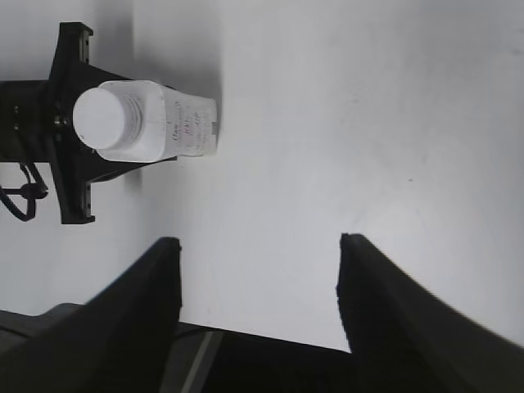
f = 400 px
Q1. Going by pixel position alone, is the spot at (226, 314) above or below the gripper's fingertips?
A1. below

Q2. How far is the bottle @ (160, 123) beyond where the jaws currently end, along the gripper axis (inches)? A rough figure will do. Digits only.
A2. 7

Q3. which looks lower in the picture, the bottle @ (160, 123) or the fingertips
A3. the fingertips

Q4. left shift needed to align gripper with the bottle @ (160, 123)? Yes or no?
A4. yes

